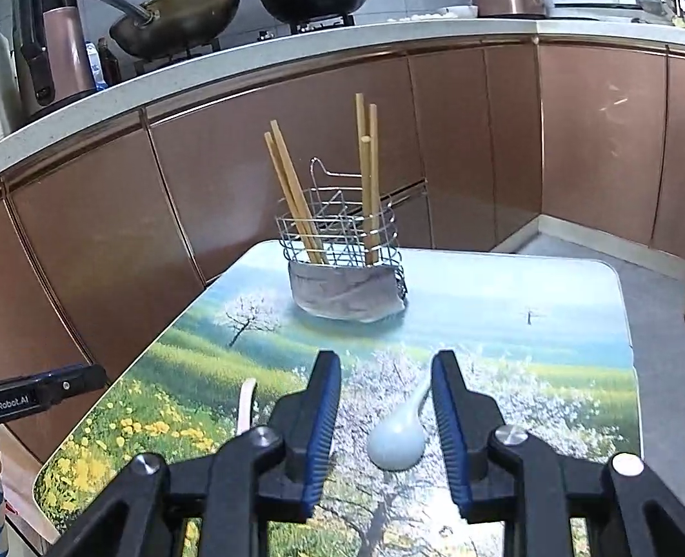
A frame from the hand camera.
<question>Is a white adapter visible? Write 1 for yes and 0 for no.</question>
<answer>0</answer>
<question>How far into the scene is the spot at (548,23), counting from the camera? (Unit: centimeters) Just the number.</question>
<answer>89.7</answer>
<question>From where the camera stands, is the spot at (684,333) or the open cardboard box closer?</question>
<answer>Not found</answer>
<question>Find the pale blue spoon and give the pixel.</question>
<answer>(400,435)</answer>
